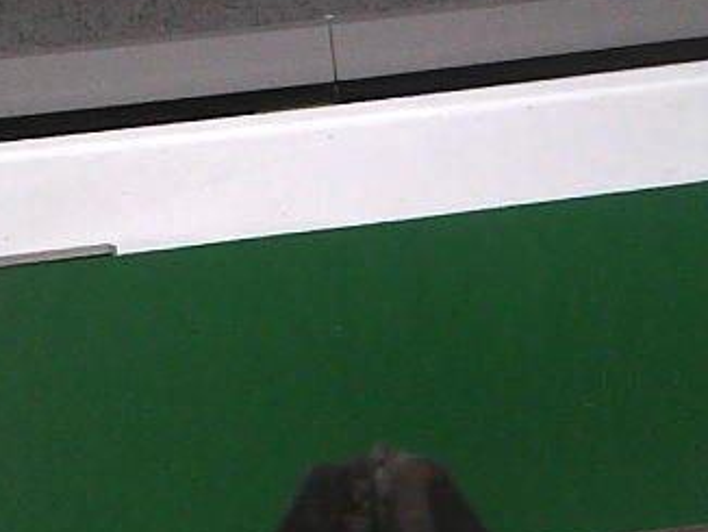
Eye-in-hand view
Range to the spot at 148,218? I need it in m. Tell me briefly.
=> Its depth is about 0.536m.
I'd like the distance from the camera to the spot at 274,409. I need it in m. Tell me briefly.
=> The depth is 0.365m.
Let me know the depth of the spot at 676,478. I need it in m. Tell me briefly.
=> Looks like 0.332m.
what is distance of the spot at 426,285 to the camera
I need it in m. Tell me briefly.
=> The spot at 426,285 sits about 0.398m away.
Where along the depth axis is the spot at 537,302, counting from the camera? I need it in m. Tell me briefly.
=> 0.387m or so.
Say how far the spot at 148,218 is from the spot at 537,302. I need it in m. Tell me briefly.
=> Estimated: 0.229m.
Need depth of the spot at 224,472 from the camera. I need it in m. Tell me briefly.
=> About 0.349m.
How much distance separates the camera from the spot at 405,400? I need it in m. Tell me briefly.
=> I'd say 0.363m.
